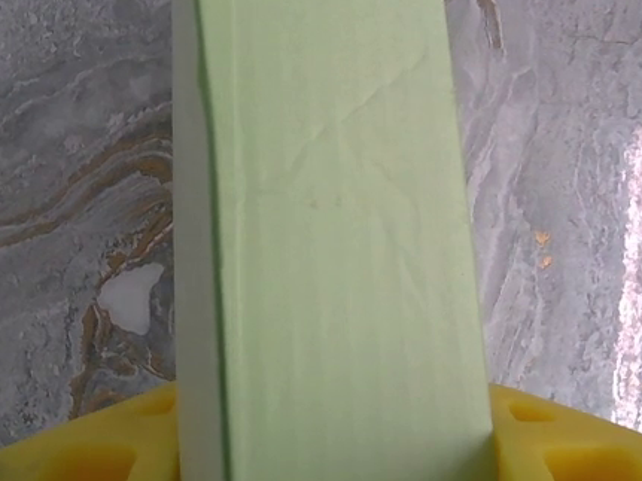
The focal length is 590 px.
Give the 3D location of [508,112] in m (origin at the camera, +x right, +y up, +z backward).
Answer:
(0.062, 0.042, -0.188)

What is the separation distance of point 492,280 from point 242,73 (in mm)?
130

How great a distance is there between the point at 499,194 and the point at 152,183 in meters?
0.110

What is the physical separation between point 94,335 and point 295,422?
0.131 metres

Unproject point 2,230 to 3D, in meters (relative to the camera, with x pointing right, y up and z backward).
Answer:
(-0.100, 0.003, -0.185)

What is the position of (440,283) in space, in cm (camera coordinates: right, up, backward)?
(1.5, -0.5, -7.2)

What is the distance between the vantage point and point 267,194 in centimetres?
6.8

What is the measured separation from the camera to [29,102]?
19.1 cm

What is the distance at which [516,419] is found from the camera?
0.261ft

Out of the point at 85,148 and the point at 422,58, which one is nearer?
the point at 422,58

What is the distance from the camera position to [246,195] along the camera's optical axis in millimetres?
68

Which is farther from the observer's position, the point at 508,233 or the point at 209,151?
the point at 508,233

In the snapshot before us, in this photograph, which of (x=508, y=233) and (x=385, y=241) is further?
(x=508, y=233)

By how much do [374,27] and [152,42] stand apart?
0.460 feet

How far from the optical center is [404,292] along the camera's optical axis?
71 mm

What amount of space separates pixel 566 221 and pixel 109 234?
143 millimetres

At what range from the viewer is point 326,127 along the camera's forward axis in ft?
0.234

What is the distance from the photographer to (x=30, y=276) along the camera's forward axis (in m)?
0.182

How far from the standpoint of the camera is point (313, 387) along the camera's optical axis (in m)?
0.066

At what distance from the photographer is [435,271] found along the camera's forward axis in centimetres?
7.2

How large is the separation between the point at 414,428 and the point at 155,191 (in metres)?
0.138
